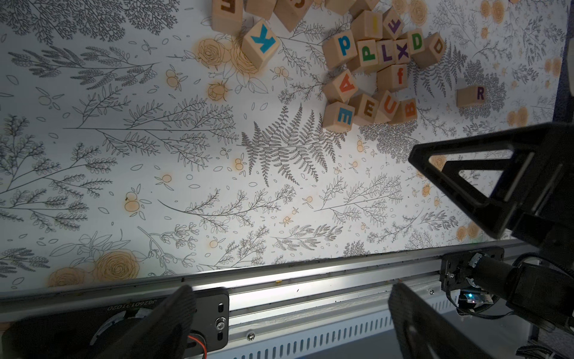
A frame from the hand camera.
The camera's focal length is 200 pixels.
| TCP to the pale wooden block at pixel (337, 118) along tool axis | 7.9 inches |
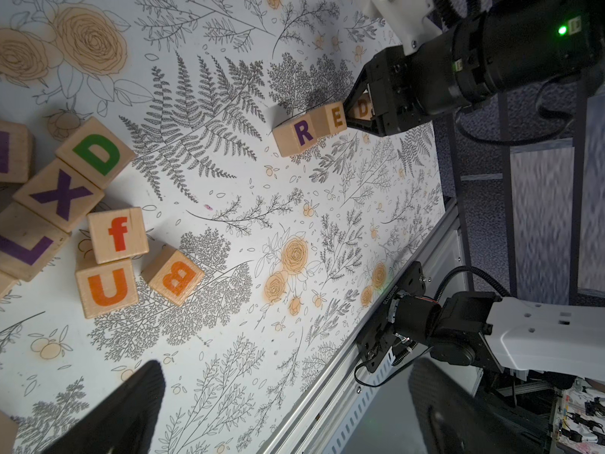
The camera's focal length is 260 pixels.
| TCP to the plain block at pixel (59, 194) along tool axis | 2.9 inches |
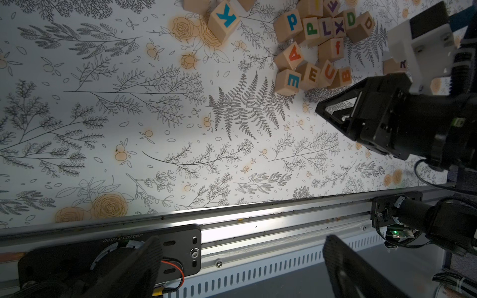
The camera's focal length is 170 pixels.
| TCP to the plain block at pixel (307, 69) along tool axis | 9.2 inches |
